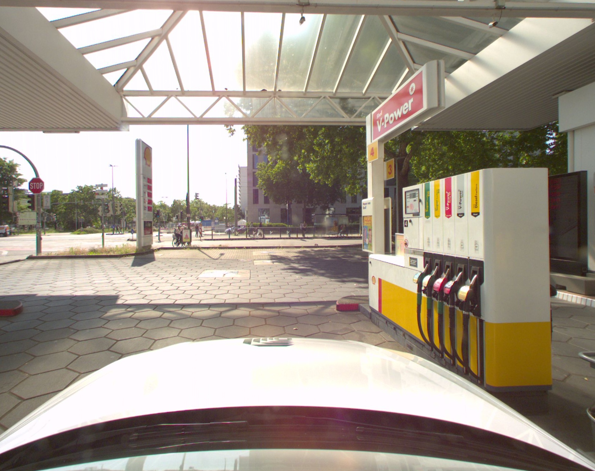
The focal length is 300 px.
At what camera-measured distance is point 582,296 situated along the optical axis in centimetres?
617

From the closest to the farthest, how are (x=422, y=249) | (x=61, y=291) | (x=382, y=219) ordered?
(x=422, y=249) → (x=382, y=219) → (x=61, y=291)

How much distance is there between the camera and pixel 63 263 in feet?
36.2

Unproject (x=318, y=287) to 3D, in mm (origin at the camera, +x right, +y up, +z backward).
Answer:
(455, -1229, -7357)

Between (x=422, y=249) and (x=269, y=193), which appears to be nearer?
(x=422, y=249)

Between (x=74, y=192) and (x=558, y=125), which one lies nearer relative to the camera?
(x=558, y=125)

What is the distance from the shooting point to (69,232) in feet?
213

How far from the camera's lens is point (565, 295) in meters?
6.42

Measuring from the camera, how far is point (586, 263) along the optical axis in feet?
23.8

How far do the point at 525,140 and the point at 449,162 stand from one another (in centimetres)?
1323

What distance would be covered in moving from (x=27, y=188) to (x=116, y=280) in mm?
12191

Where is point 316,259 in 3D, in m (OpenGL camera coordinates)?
(0.71, -1.00, -13.27)

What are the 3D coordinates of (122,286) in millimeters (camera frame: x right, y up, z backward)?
(-4333, -1249, -6983)

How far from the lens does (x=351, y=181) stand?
28.4m

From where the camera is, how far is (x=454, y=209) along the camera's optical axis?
2856mm

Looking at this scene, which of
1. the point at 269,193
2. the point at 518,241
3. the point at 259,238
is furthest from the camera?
the point at 269,193

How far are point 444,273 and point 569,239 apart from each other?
5.72 metres

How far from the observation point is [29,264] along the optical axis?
10860mm

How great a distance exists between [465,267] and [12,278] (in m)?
11.4

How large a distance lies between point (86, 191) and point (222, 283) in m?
84.5

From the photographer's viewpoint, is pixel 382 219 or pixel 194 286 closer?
pixel 382 219

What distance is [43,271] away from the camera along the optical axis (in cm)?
929

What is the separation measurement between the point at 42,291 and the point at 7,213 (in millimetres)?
64365
